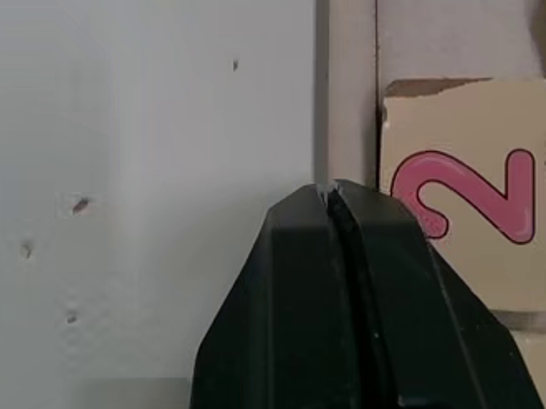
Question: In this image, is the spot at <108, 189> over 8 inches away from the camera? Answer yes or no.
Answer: no

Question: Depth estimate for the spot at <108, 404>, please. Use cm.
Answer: roughly 11.3 centimetres

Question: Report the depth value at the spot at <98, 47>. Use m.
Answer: roughly 0.123 metres

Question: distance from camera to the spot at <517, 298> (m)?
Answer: roughly 0.097 metres

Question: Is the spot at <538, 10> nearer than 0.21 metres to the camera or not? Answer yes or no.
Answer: yes

